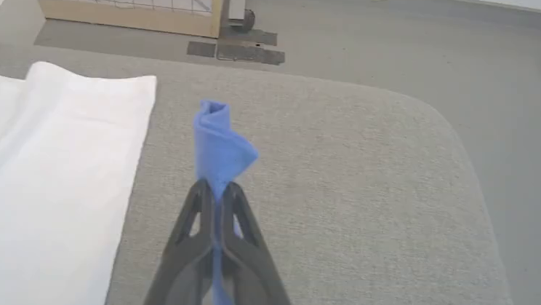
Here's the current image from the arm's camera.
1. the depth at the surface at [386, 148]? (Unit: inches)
In camera coordinates, the surface at [386, 148] has a depth of 15.5 in.
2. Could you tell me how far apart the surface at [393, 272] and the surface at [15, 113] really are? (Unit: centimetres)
In the real scene, the surface at [393, 272] and the surface at [15, 113] are separated by 37.6 cm, point to point.
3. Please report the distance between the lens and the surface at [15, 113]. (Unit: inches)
From where the picture was taken, the surface at [15, 113] is about 12.4 in away.
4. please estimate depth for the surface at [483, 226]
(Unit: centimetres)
From where the picture was taken, the surface at [483, 226] is about 37.8 cm away.
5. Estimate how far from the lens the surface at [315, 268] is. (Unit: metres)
The distance from the camera to the surface at [315, 268] is 0.303 m.
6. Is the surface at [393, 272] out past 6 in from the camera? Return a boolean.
true
